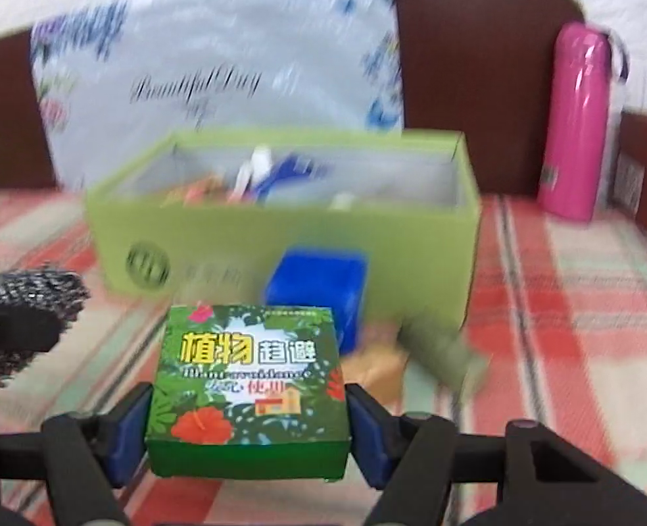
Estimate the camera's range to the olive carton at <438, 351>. 10.9 inches
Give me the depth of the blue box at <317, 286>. 10.9 inches
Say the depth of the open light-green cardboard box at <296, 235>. 12.2 inches
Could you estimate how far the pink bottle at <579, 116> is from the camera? 16.4 inches
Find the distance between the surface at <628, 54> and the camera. 17.6 inches
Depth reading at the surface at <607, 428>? 9.3 inches
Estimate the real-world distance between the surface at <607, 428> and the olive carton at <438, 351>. 4.5 inches
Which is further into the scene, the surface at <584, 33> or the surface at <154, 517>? The surface at <584, 33>
